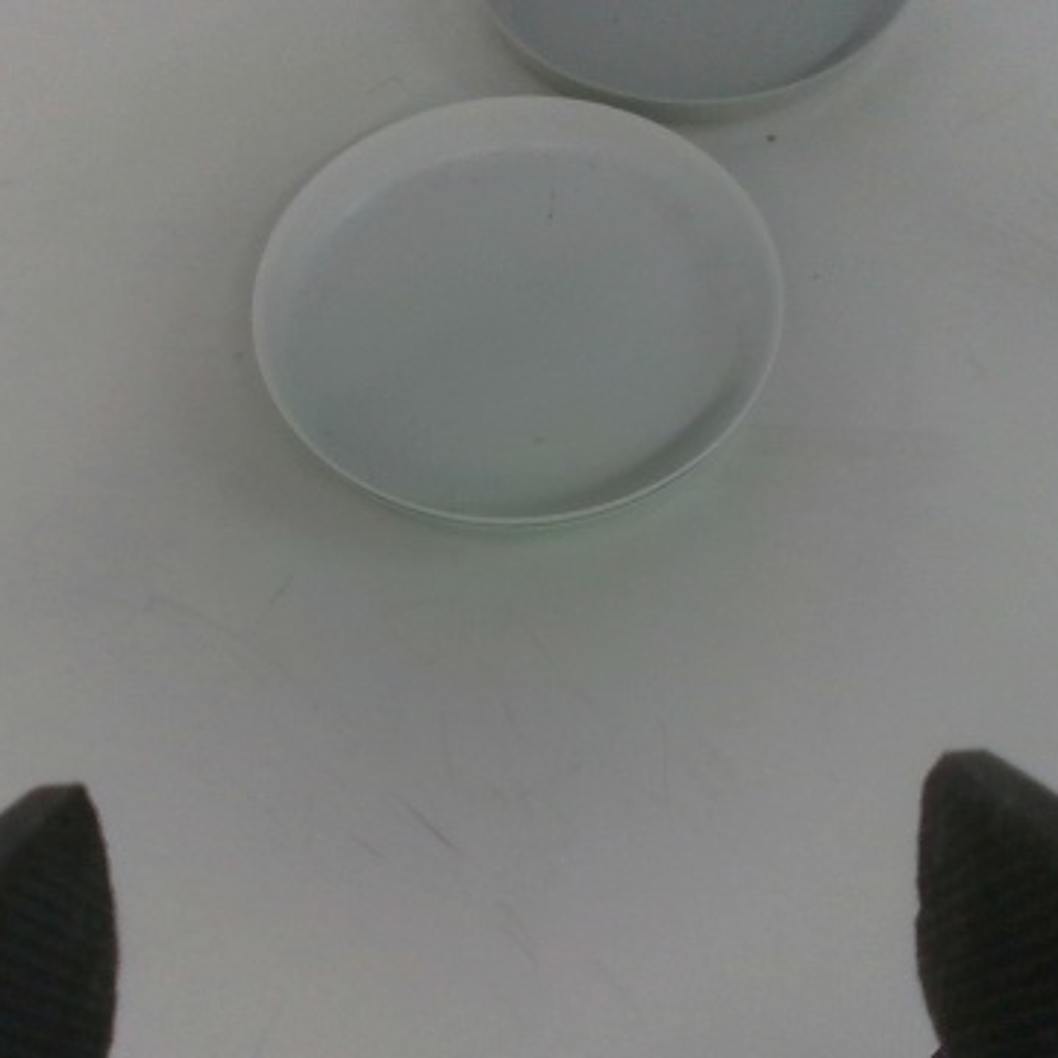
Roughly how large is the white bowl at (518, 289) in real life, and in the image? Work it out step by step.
Actual size: about 19.4 cm
Opposite edges: (254, 311), (780, 311)
Size in the image = 780 - 254 = 526 px
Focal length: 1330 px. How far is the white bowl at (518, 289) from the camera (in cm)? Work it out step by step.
Distance from the camera = focal length * actual size / size in the image = 1330 * 19.4 / 526 = 49.1 cm
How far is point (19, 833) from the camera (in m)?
0.104
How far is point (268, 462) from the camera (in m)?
0.483
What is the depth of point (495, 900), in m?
0.404
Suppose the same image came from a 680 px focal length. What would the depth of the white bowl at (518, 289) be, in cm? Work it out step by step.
Distance from the camera = focal length * actual size / size in the image = 680 * 19.4 / 526 = 25.1 cm
